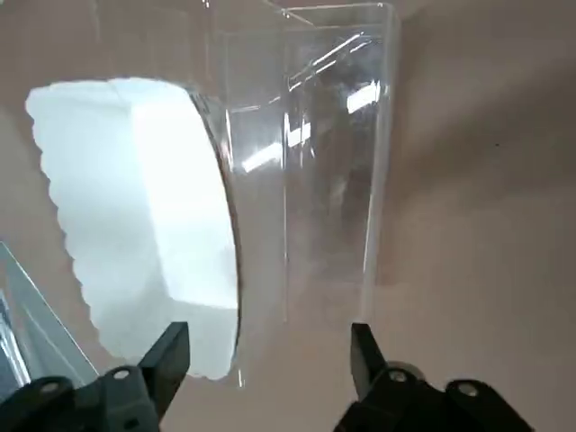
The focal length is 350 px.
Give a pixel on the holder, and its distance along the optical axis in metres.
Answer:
[136,225], 0.229 metres

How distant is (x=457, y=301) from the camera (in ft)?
1.052

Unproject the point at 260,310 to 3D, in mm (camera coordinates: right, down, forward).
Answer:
(-34, 104, 404)

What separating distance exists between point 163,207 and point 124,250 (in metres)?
0.049

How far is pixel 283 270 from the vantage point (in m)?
0.369

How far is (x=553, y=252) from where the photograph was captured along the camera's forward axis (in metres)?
0.279

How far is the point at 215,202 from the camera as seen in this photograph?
20.3 cm

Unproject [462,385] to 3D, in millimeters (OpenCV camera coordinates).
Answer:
(48, 46, 97)

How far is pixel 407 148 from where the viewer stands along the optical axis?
28.8 centimetres

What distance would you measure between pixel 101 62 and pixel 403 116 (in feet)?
1.003

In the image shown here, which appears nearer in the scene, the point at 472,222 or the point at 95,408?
the point at 95,408

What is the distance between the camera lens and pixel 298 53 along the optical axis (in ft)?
0.923

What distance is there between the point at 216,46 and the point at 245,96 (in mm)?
50

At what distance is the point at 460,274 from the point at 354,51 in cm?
21.1

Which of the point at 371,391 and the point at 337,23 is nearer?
the point at 371,391

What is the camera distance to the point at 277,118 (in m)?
0.307

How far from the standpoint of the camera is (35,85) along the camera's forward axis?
397 millimetres

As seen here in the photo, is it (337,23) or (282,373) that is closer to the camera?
(337,23)
